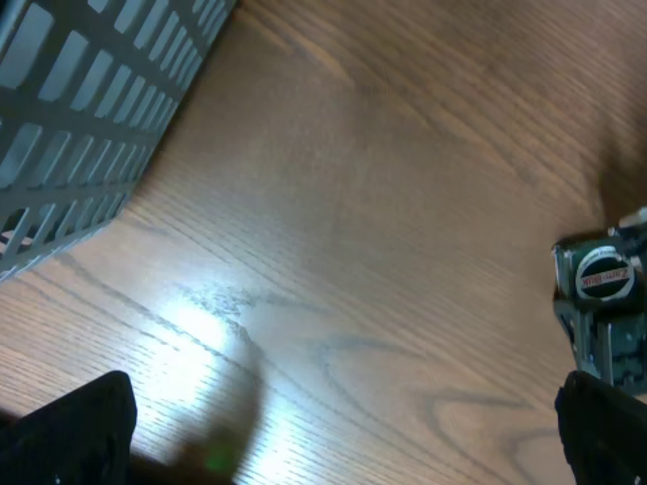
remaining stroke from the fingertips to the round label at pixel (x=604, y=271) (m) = 0.220
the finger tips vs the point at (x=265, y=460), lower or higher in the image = higher
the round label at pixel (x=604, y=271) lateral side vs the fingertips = right
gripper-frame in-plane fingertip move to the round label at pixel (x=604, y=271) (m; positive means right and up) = [0.201, -0.094]
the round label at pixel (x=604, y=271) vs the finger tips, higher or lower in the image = higher
